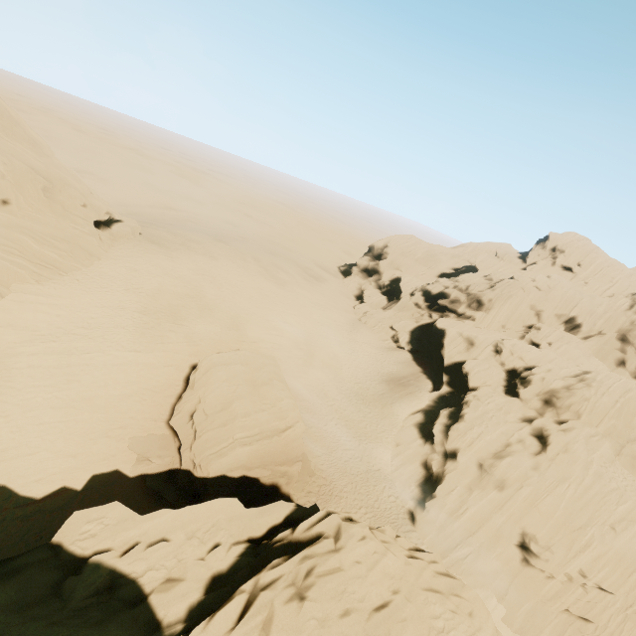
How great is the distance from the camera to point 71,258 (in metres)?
27.6

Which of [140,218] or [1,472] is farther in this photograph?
[140,218]

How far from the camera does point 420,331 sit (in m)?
52.0

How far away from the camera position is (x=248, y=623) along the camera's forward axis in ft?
25.6

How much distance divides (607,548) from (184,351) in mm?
32854

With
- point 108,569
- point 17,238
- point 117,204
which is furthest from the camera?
point 117,204

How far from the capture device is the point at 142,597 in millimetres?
8852

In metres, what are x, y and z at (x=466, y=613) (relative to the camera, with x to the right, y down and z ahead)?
(4.49, 8.93, 9.60)

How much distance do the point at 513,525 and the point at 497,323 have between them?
99.3 feet

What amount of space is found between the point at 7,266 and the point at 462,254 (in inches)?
2885

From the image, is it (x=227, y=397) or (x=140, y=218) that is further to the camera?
(x=140, y=218)

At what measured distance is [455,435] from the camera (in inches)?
1106

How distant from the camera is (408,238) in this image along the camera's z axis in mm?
75562

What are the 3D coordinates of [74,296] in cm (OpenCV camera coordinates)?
(-1931, -169, 2517)

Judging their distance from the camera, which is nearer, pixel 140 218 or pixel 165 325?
pixel 165 325

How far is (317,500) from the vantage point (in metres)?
23.2

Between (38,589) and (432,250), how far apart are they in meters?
77.0

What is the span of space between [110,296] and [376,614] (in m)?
28.5

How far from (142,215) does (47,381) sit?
194 feet

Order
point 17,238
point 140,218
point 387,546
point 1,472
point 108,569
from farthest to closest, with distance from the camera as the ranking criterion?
point 140,218, point 17,238, point 1,472, point 387,546, point 108,569

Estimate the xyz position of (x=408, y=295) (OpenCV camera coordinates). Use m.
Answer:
(16.79, -4.13, 58.72)

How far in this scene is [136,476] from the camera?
18.8 m

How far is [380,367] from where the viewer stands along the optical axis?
140 ft
